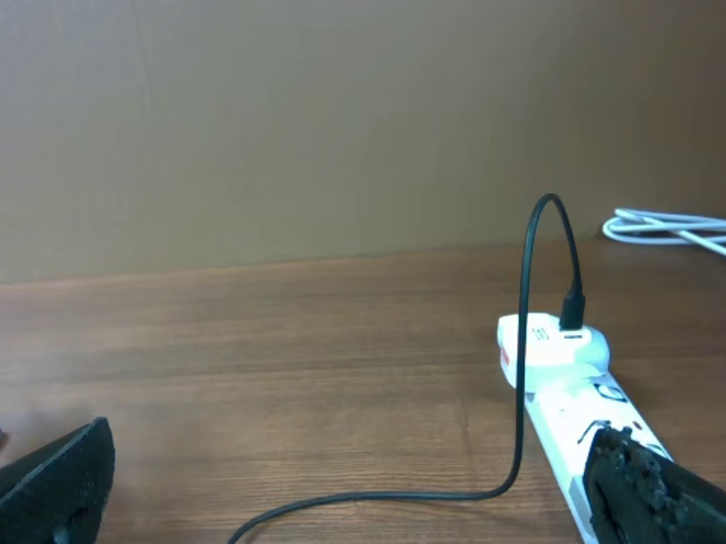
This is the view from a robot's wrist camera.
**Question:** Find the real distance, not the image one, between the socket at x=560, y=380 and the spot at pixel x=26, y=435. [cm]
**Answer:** approx 40.0 centimeters

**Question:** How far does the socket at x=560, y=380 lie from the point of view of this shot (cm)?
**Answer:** Maybe 33.4 centimeters.

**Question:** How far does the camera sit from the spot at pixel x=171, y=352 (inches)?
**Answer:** I'd estimate 18.3 inches.

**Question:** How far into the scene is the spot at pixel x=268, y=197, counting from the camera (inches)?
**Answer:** I'd estimate 23.6 inches.

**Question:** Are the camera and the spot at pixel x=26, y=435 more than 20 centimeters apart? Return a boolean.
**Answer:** True

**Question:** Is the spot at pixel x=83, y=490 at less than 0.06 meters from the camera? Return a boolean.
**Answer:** False

